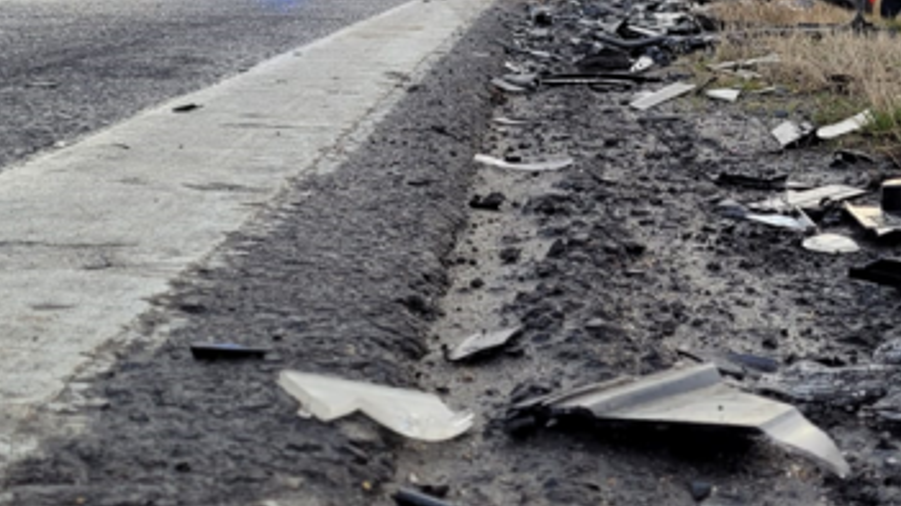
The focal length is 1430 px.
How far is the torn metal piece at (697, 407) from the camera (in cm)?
177.8
